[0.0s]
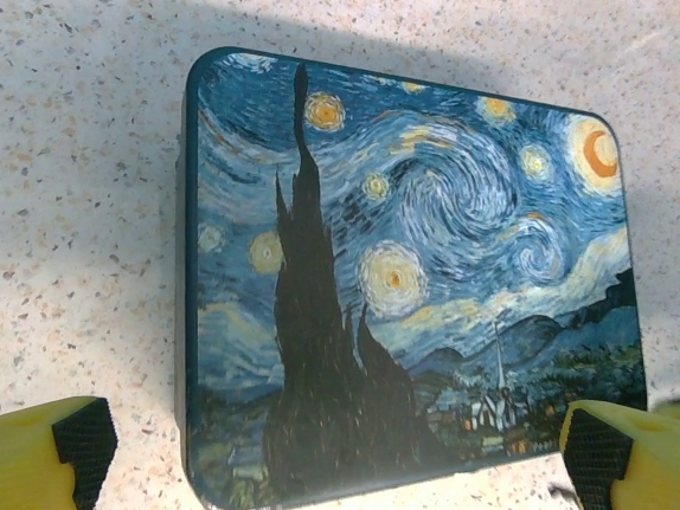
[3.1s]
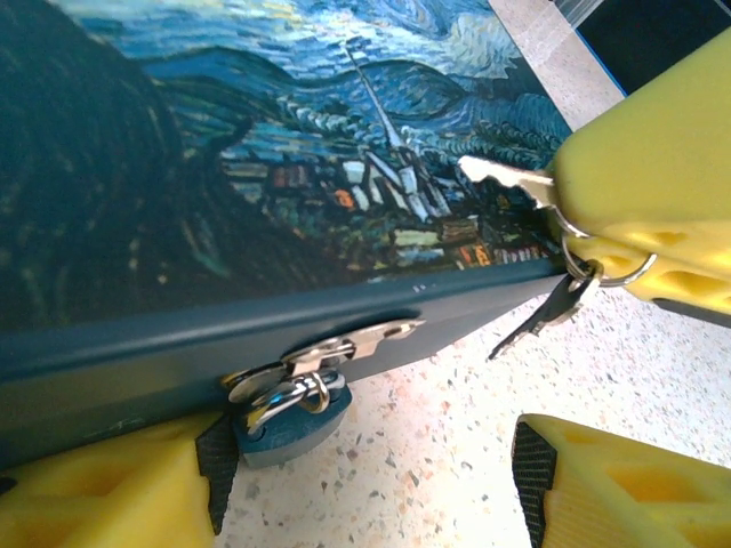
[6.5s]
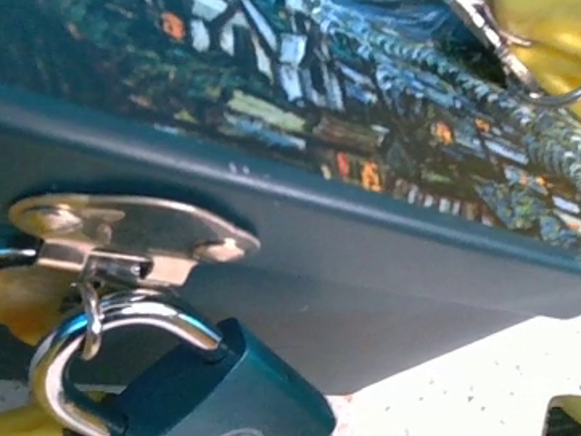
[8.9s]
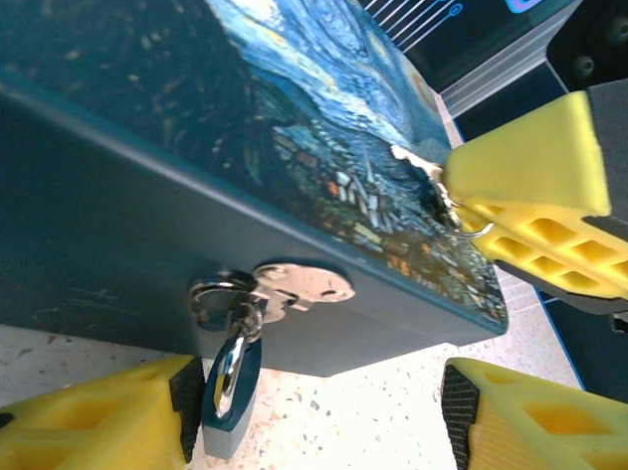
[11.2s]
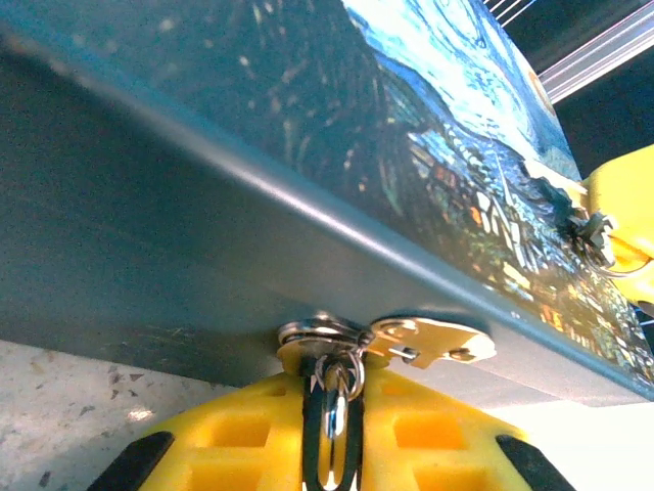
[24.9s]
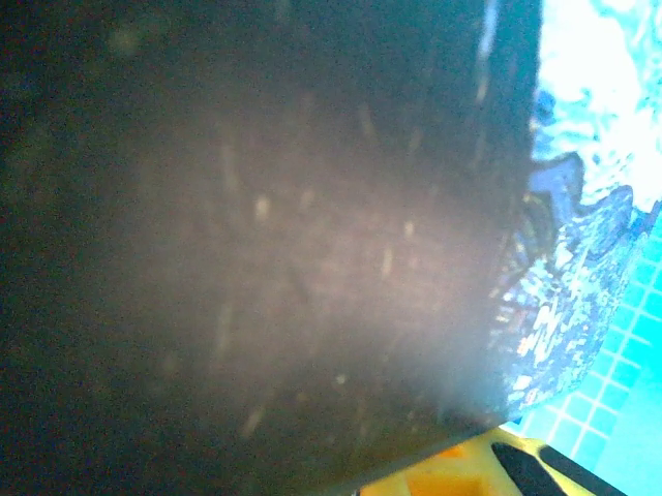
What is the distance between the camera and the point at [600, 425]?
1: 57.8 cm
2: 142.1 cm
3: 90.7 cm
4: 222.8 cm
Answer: 1: 57.8 cm
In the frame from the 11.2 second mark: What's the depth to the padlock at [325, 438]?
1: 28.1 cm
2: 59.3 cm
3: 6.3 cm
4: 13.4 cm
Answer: 3: 6.3 cm
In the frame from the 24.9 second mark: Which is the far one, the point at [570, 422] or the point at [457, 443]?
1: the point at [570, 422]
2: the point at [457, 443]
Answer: 1: the point at [570, 422]
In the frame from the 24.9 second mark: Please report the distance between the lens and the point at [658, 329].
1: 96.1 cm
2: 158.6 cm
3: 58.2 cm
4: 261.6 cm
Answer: 3: 58.2 cm
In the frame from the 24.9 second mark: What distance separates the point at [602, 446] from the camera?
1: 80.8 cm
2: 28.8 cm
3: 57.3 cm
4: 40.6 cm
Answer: 3: 57.3 cm
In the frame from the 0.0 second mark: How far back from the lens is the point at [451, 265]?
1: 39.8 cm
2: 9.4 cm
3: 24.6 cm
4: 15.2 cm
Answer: 4: 15.2 cm
